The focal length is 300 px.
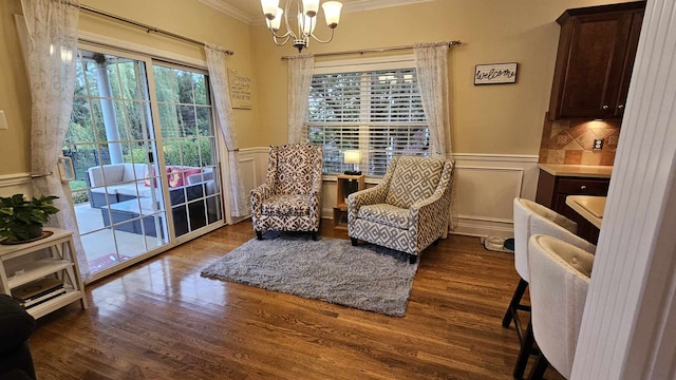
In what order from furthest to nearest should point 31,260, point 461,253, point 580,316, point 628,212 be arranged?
point 461,253 → point 31,260 → point 580,316 → point 628,212

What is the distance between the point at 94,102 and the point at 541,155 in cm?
422

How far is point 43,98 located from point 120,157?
0.75m

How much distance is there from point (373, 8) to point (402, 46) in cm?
57

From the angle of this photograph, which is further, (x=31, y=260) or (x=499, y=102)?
(x=499, y=102)

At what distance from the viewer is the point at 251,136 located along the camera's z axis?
4148mm

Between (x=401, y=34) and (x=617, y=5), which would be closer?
(x=617, y=5)

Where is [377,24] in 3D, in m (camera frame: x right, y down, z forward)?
(0.46, -1.91, 3.44)

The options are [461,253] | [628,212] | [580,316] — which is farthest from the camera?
[461,253]

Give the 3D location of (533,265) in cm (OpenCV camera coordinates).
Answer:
(71, 27, 108)

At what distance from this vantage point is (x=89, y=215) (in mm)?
2521

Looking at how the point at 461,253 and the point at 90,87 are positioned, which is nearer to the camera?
the point at 90,87

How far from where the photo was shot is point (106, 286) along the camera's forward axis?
2.44 m

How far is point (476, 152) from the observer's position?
3363mm

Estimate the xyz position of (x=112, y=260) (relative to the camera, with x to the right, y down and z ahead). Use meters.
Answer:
(-2.07, 0.64, 2.73)

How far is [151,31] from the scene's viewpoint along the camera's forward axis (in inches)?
109

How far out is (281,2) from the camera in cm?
337

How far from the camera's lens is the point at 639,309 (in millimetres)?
488

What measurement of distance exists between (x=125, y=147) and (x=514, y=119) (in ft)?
12.7

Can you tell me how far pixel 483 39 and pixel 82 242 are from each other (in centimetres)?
423

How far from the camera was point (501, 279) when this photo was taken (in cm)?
254

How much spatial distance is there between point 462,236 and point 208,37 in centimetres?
372

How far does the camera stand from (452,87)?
3301 mm
